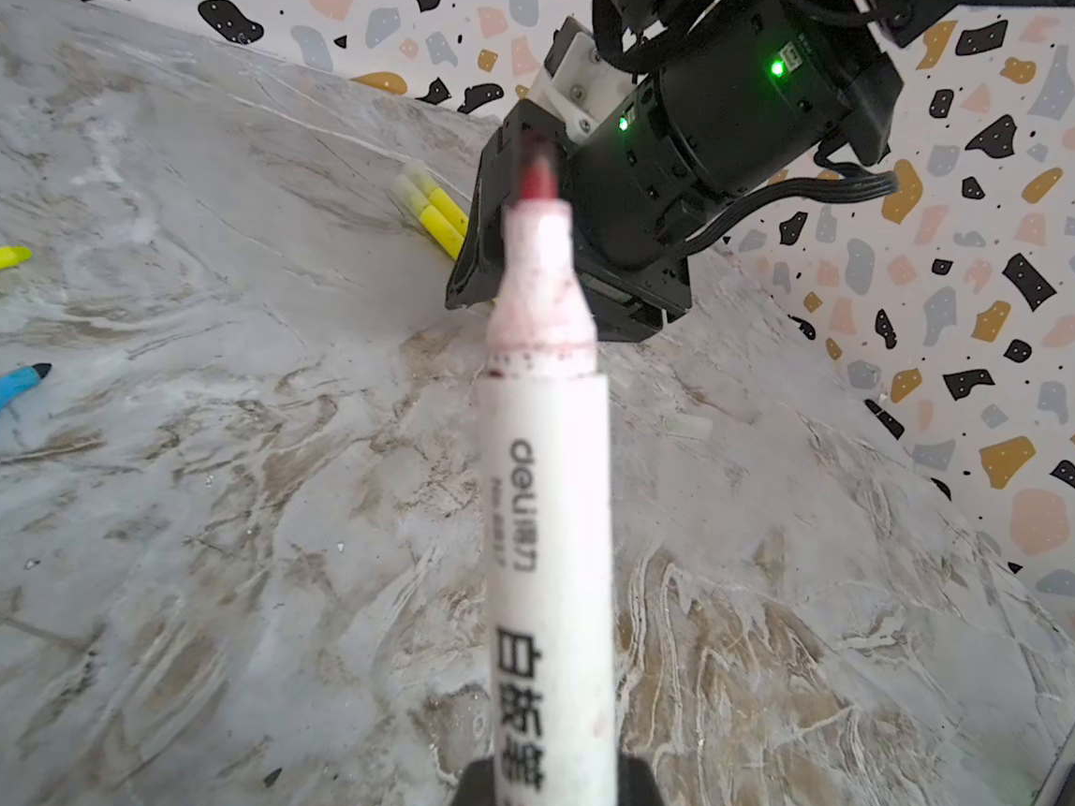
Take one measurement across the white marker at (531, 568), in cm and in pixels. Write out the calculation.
Physical size ≈ 1.3 cm
Edges: (488, 570), (610, 567)
Size in the image = √((610 - 488)² + (570 - 567)²) = 122 px
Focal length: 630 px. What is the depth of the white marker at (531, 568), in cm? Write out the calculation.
Distance = focal length · physical size / size in the image = 630 · 1.3 / 122 = 6.7 cm
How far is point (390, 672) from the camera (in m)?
0.252
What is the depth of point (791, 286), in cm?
80.3
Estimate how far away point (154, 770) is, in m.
0.197
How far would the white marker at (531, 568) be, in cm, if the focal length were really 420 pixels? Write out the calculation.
Distance = focal length · physical size / size in the image = 420 · 1.3 / 122 = 4.5 cm
